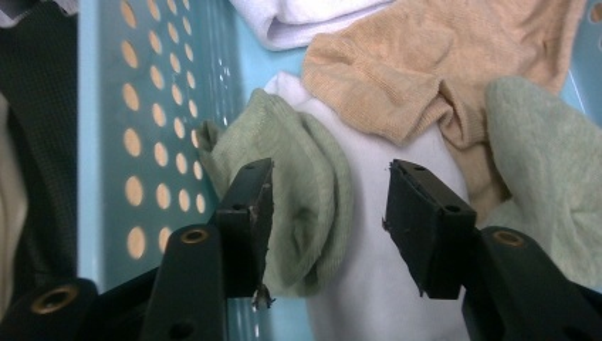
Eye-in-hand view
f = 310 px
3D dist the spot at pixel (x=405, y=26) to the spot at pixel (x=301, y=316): 149 mm
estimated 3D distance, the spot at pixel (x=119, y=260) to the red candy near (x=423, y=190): no red candy visible
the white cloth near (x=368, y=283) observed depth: 122 mm
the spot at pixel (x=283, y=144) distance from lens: 100 mm
